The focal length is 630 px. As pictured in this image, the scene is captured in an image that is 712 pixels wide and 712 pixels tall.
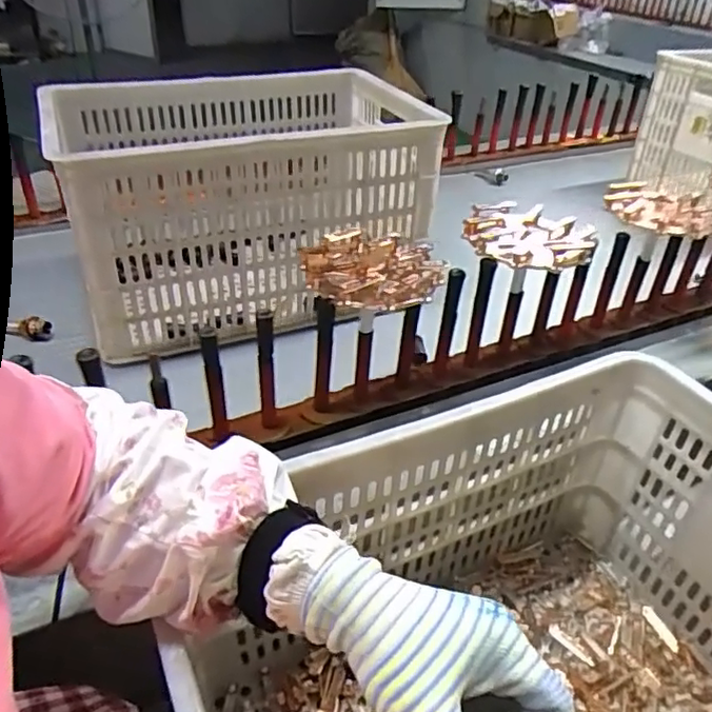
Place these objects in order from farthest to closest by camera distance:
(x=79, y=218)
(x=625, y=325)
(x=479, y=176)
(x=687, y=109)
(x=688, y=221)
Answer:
(x=479, y=176) > (x=687, y=109) > (x=625, y=325) > (x=688, y=221) > (x=79, y=218)

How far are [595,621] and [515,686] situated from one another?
41.1cm

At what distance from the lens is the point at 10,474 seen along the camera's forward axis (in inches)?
11.89

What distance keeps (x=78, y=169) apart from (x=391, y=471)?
16.30 inches

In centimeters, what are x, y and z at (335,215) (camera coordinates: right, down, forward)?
(-2.6, -17.7, 78.9)

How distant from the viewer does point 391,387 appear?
2.354ft

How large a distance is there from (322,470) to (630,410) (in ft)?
1.169

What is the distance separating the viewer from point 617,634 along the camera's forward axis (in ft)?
2.156

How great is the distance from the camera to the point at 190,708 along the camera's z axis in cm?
35.8

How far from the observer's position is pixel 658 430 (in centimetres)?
64.9

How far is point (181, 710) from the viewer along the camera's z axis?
357mm

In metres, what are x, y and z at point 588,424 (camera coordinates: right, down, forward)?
(0.248, 0.074, 0.671)

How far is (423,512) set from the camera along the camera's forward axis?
61.5 cm

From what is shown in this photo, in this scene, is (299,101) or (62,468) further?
(299,101)

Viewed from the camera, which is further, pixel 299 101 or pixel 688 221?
pixel 299 101

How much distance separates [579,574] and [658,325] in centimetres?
35.5

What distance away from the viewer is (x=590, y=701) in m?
0.602

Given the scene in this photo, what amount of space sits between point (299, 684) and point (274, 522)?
340 millimetres

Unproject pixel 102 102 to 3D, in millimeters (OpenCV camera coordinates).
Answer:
(-322, -322, 798)

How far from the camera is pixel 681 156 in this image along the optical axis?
1.179 meters

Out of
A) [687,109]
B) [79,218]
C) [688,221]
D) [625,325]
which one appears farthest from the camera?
[687,109]

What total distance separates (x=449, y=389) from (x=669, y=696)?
0.374 meters

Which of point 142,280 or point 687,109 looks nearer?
point 142,280
